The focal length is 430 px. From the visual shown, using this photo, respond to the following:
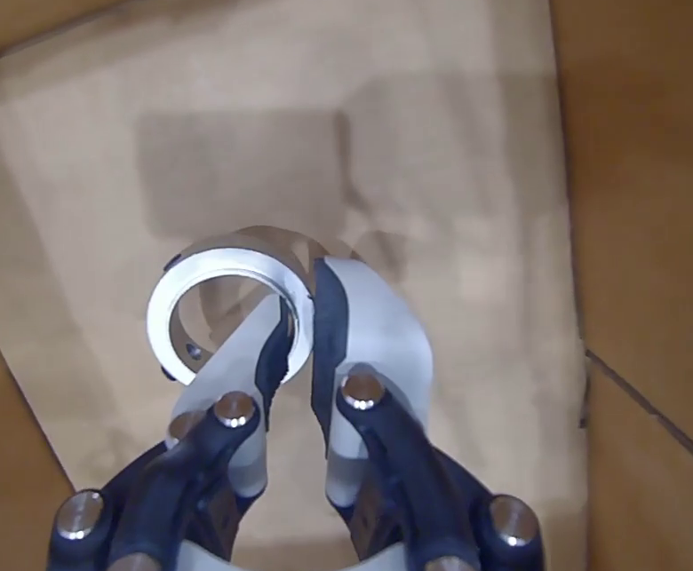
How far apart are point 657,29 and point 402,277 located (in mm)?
90

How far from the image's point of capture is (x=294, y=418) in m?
0.165

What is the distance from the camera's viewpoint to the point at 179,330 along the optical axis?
133mm

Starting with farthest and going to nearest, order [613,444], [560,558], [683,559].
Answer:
[560,558]
[613,444]
[683,559]

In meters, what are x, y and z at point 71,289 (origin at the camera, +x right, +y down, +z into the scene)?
(-0.102, 0.001, 0.146)

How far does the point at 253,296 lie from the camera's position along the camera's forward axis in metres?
0.148

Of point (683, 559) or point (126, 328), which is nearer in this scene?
point (683, 559)

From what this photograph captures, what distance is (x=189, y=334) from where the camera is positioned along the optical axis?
151mm

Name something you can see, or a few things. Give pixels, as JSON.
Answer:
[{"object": "ring", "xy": [172, 305]}]

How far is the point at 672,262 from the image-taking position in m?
0.094

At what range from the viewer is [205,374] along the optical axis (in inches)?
3.70

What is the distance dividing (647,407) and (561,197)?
6.5 centimetres

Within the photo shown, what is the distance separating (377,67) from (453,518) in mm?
117

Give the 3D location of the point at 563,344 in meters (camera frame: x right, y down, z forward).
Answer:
(0.076, 0.020, 0.153)

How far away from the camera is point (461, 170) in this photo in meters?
0.134

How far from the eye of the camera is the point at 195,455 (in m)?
0.073

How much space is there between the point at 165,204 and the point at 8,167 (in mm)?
56

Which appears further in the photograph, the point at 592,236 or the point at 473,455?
the point at 473,455
